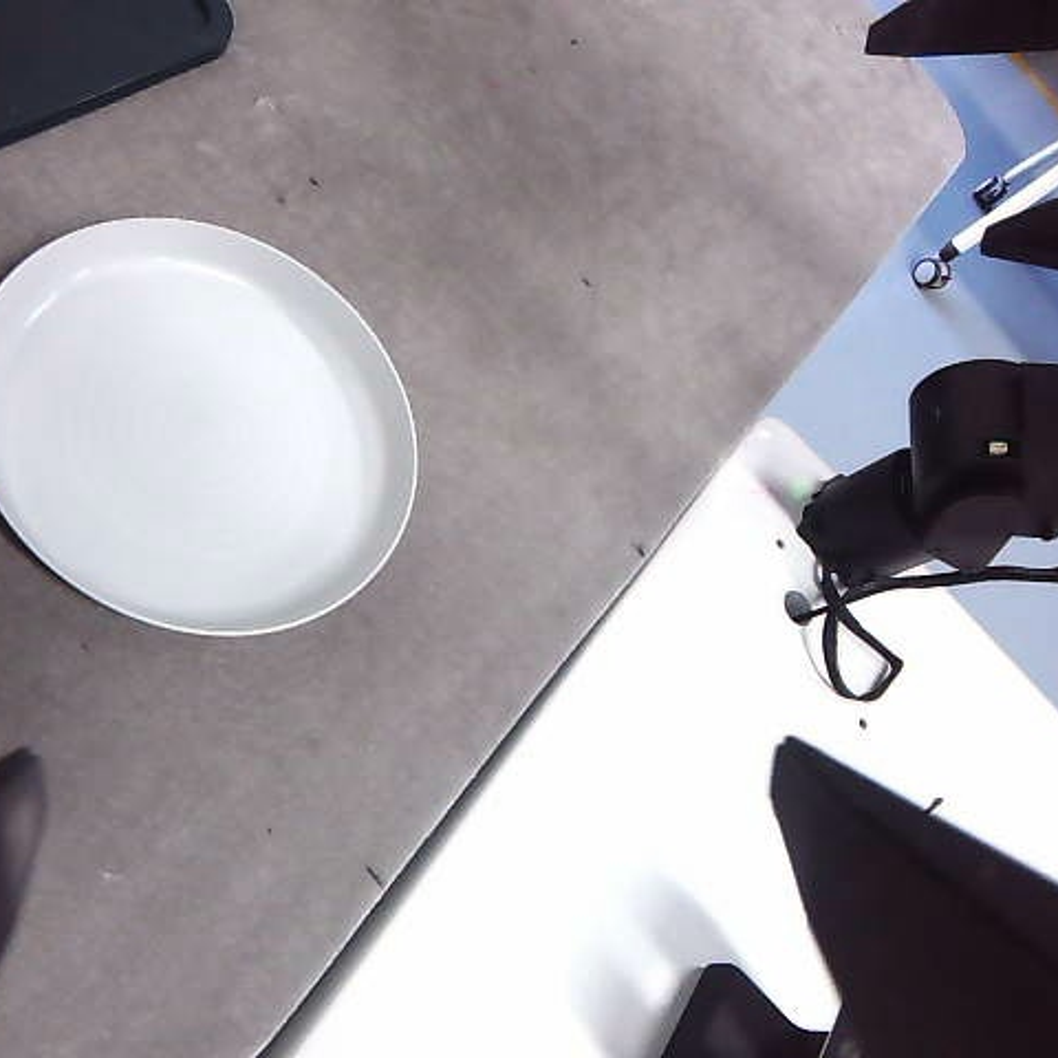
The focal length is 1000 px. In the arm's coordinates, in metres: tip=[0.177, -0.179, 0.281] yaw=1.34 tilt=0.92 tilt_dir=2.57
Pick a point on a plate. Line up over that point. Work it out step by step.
Plate: at (190, 424)
Going straight down, the gripper lands at: (104, 958)
Gap right in the image ≈ 0.004 m
Gap up in the image ≈ 0.204 m
Image right, in the arm's axes = (cos(yaw), sin(yaw)) = (cos(1.34), sin(1.34)) = (0.229, 0.973)
Image up, in the arm's axes = (-sin(yaw), cos(yaw)) = (-0.973, 0.229)
Move = gap right × image right + gap up × image up = 0.004 × (0.229, 0.973) + 0.204 × (-0.973, 0.229) = (-0.198, 0.051) m
Target = tip + move = (0.177, -0.179) + (-0.198, 0.051) = (-0.021, -0.128) m
Distance to move = √((-0.198)² + 0.051²) = 0.204 m
Already lined up (within 0.02 m)? 0.204 ≥ 0.02, so no
